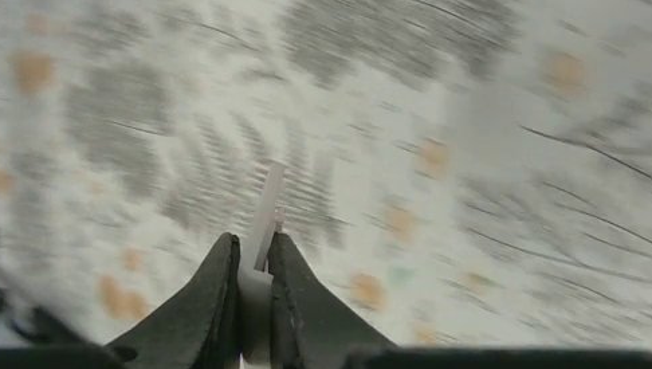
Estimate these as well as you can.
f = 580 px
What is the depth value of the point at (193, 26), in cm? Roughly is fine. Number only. 34
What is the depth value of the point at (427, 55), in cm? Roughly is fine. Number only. 25
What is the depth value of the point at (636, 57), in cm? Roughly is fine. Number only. 20
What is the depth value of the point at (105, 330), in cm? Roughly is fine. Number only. 48
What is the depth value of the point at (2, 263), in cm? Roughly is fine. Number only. 62
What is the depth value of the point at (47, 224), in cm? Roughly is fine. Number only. 52
